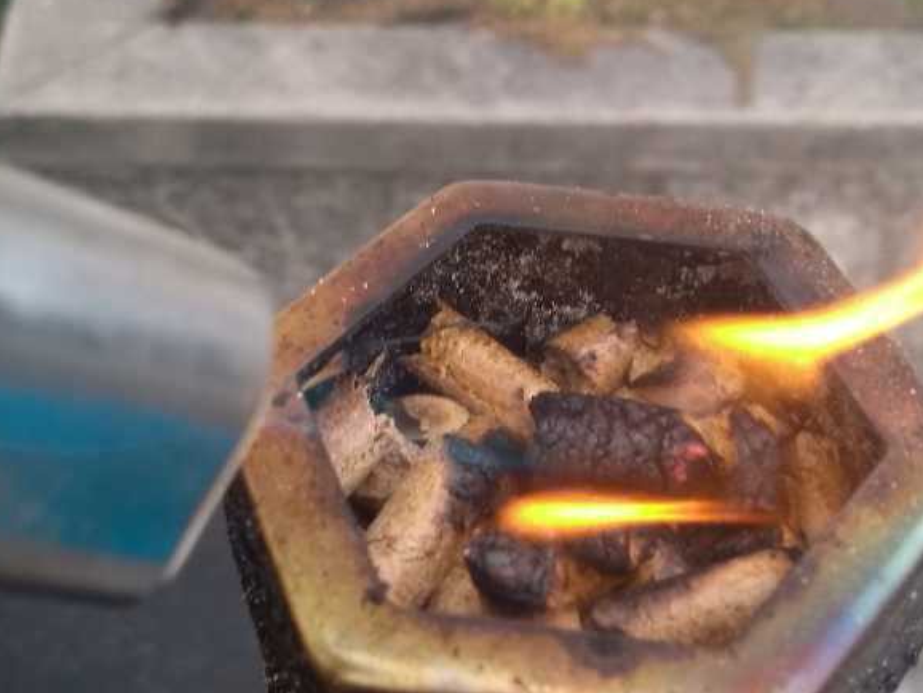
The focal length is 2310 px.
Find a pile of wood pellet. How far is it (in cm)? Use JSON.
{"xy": [575, 438], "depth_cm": 20.1}
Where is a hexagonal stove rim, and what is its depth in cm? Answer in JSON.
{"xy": [567, 660], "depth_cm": 17.6}
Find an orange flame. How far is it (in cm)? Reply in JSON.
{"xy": [890, 296], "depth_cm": 20.4}
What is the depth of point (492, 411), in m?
0.212
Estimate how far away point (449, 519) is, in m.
0.199
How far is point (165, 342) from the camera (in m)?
0.150
